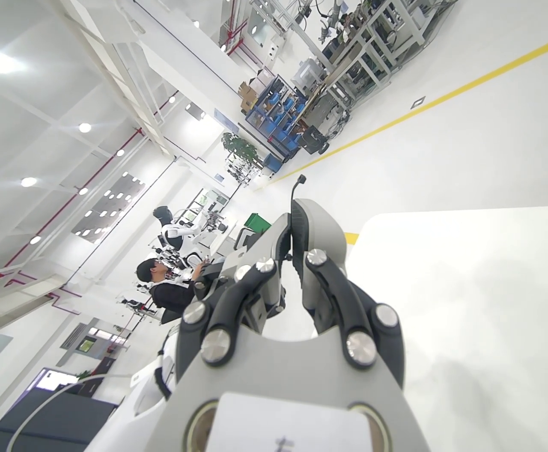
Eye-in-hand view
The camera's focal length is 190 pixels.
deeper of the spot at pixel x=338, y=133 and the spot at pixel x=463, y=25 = The spot at pixel x=338, y=133
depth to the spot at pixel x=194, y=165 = 21.3 feet
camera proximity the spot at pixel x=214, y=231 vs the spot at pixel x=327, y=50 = The spot at pixel x=214, y=231
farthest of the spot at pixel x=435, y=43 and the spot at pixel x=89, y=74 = The spot at pixel x=89, y=74
